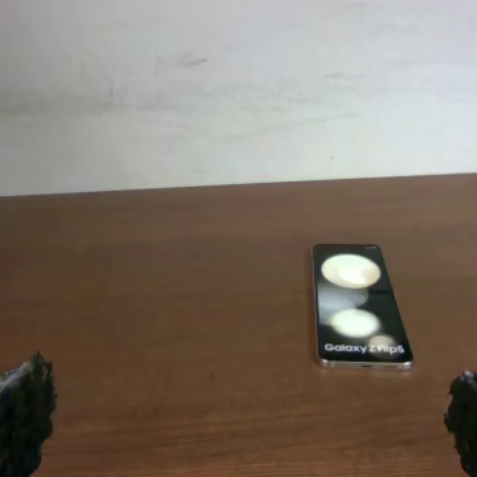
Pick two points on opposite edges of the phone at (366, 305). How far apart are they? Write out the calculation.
Physical size ≈ 7.0 cm
Endpoints: (316, 309), (396, 304)
Size in pixels = sqrt((396 - 316)^2 + (309 - 304)^2) = 80 px
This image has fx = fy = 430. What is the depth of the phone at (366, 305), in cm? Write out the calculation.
Distance = focal length * physical size / size in pixels = 430 * 7.0 / 80 = 37.6 cm
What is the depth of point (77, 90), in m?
0.550
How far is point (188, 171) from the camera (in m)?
0.611
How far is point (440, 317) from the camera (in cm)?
36.5
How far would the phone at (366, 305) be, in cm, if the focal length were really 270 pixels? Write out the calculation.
Distance = focal length * physical size / size in pixels = 270 * 7.0 / 80 = 23.6 cm
